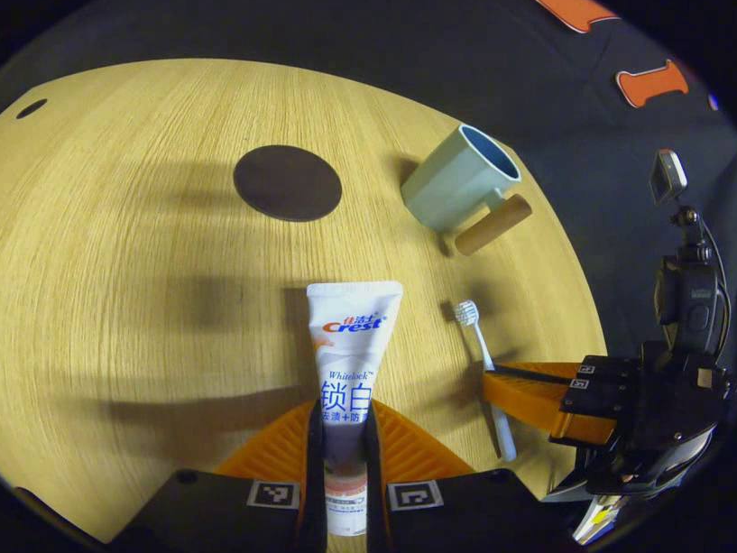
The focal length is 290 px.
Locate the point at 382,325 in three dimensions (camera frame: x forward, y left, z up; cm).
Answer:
(12.5, -0.7, -2.4)

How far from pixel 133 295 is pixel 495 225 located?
0.28 meters

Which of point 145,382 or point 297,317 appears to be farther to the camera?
point 297,317

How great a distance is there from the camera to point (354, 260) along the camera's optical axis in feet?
0.73

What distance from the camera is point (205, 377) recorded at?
13.5 centimetres

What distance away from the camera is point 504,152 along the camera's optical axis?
9.87 inches

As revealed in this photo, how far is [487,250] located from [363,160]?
0.609 ft

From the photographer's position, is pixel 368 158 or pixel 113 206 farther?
pixel 368 158

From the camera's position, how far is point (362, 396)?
123 millimetres

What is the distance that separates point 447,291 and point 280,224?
0.16 m

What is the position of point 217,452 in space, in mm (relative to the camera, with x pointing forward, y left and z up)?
(117, 82, -113)

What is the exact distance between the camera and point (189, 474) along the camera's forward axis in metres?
0.05

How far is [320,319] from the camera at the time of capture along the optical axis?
125mm

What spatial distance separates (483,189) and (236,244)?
20.7 centimetres

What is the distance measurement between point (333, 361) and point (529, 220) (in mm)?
484

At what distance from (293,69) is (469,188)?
1.199ft

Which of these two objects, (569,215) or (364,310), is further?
(569,215)

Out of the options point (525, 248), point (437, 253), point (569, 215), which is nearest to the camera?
point (437, 253)

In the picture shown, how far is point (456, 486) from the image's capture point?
0.06m

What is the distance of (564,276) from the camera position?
44.6 centimetres

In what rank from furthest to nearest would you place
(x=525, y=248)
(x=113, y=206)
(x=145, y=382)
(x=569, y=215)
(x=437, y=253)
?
1. (x=569, y=215)
2. (x=525, y=248)
3. (x=437, y=253)
4. (x=113, y=206)
5. (x=145, y=382)

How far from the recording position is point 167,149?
183 millimetres

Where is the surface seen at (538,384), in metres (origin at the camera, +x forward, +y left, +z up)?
(0.182, -0.134, -0.093)
